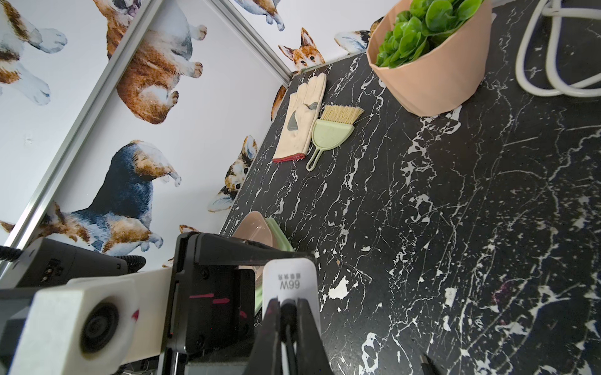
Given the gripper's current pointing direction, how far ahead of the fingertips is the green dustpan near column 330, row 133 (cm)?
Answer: 42.1 centimeters
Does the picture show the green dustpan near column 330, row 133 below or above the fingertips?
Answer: Above
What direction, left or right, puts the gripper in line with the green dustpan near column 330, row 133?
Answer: Right
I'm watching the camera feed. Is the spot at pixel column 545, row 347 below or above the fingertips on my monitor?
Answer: Below
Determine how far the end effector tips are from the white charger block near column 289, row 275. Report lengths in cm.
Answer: 1.4 centimeters
